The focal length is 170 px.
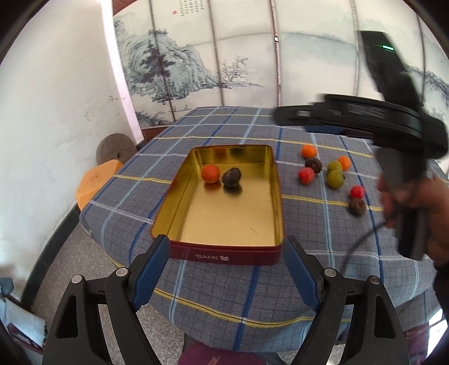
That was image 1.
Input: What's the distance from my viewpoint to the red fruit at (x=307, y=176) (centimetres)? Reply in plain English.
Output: Along the camera's viewing axis, the red fruit at (x=307, y=176) is 30.4 cm out.
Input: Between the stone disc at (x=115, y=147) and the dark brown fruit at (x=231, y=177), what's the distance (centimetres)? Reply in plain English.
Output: Taking depth into account, the stone disc at (x=115, y=147) and the dark brown fruit at (x=231, y=177) are 158.1 cm apart.
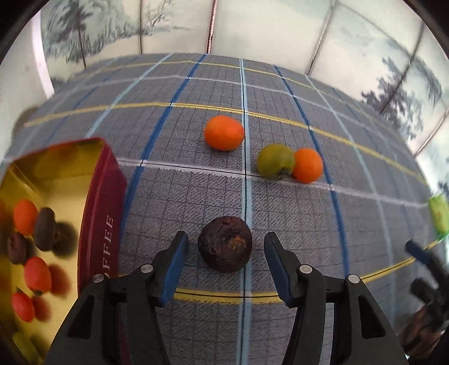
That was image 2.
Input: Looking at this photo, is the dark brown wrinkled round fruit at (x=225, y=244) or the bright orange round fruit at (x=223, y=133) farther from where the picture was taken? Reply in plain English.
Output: Measured from the camera, the farther of the dark brown wrinkled round fruit at (x=225, y=244) and the bright orange round fruit at (x=223, y=133) is the bright orange round fruit.
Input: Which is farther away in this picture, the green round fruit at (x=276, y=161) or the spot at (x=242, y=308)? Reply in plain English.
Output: Comparing the spot at (x=242, y=308) and the green round fruit at (x=276, y=161), the more distant object is the green round fruit at (x=276, y=161).
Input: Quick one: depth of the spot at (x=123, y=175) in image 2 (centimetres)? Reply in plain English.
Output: From where the picture was taken, the spot at (x=123, y=175) in image 2 is about 13.7 cm away.
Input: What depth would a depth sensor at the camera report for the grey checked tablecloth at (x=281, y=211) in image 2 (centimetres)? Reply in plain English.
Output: From where the picture was taken, the grey checked tablecloth at (x=281, y=211) in image 2 is about 15.0 cm away.
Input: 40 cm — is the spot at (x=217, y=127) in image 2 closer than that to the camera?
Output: yes
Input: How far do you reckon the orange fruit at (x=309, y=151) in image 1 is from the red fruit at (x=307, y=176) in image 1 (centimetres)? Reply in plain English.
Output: The direct distance between the orange fruit at (x=309, y=151) in image 1 and the red fruit at (x=307, y=176) in image 1 works out to 9.6 cm.
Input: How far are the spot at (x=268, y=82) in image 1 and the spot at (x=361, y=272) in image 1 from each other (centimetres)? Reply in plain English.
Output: The actual distance between the spot at (x=268, y=82) in image 1 and the spot at (x=361, y=272) in image 1 is close to 108.6 cm.
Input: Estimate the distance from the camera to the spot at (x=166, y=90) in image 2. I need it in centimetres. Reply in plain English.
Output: The distance from the camera to the spot at (x=166, y=90) in image 2 is 23.8 cm.
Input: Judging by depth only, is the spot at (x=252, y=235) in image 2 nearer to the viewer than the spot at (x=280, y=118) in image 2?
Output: yes
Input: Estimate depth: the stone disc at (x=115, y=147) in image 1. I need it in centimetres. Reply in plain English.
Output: By my estimate, the stone disc at (x=115, y=147) in image 1 is 140.5 cm from the camera.
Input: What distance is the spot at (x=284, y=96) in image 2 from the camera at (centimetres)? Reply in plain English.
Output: From the lens, the spot at (x=284, y=96) in image 2 is about 28.1 cm away.
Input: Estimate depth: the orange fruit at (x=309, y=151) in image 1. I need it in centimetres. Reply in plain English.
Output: The picture puts the orange fruit at (x=309, y=151) in image 1 at a depth of 36.4 cm.
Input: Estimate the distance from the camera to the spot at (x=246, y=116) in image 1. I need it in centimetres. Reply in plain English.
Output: The spot at (x=246, y=116) in image 1 appears at a camera distance of 63.2 cm.
